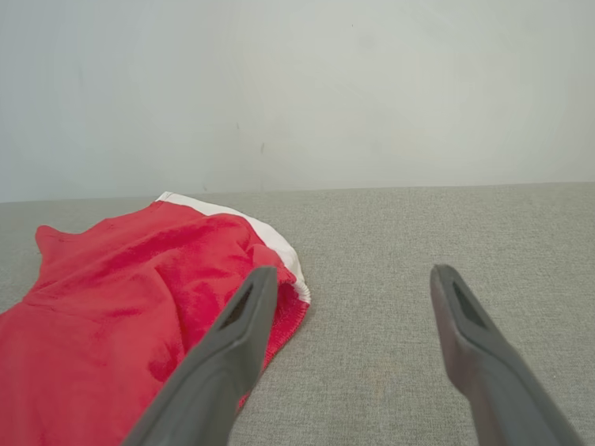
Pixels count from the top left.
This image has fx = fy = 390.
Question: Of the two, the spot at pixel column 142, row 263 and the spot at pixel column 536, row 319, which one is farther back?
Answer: the spot at pixel column 142, row 263

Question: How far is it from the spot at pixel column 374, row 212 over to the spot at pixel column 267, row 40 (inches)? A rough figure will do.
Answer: They're about 12 inches apart.

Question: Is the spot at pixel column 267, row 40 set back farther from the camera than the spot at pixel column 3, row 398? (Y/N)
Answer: Y

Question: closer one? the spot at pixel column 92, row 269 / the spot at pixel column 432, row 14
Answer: The spot at pixel column 92, row 269 sits closer.

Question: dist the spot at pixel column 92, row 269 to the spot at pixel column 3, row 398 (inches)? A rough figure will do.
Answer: Estimated: 4 inches.

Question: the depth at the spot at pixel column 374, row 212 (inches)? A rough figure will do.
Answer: About 15 inches from the camera.

